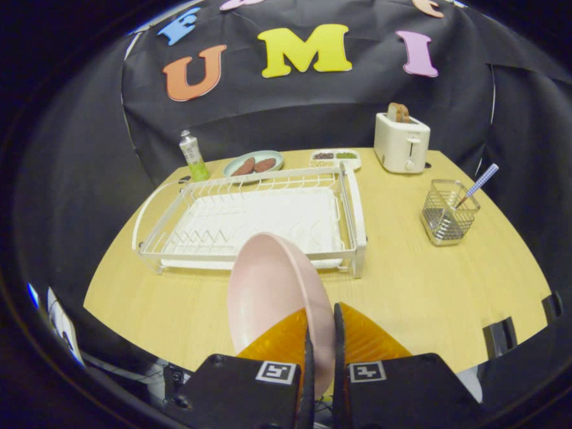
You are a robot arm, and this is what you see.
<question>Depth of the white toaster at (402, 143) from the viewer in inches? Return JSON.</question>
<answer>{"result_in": 18.0}</answer>
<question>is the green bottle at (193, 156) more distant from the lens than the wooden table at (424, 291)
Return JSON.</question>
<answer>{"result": true}</answer>
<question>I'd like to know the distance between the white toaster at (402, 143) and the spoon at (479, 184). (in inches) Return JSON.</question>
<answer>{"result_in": 11.0}</answer>
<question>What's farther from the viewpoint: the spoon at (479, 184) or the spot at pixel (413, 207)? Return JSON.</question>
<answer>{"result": "spot at pixel (413, 207)"}</answer>
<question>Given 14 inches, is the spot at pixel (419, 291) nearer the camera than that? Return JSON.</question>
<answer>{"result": true}</answer>
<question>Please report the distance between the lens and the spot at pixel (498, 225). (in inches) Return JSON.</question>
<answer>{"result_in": 11.4}</answer>
